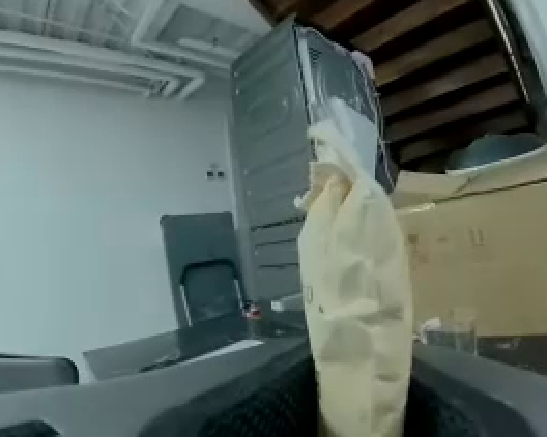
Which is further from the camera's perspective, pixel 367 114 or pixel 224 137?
pixel 224 137

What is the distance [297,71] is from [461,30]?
125.8cm

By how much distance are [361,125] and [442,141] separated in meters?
1.544

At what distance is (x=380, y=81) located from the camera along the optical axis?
6.649 feet

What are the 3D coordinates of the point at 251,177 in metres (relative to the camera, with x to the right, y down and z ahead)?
(-0.100, -0.184, 1.411)

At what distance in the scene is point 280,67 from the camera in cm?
121.5

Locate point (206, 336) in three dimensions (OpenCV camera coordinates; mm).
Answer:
(-200, 342, 910)

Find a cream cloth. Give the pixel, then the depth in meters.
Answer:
(353, 272), 0.077 meters

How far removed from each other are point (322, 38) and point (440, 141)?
1.668m

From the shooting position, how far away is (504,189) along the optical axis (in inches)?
15.71

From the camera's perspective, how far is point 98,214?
235.8cm

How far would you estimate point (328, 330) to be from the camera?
0.082m

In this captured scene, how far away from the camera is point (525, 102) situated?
5.388 feet

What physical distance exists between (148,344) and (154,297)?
173.6cm

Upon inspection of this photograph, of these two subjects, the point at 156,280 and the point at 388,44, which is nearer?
the point at 388,44

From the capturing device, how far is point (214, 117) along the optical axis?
10.129 ft

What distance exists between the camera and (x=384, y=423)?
0.076 m

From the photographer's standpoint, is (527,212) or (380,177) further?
(380,177)
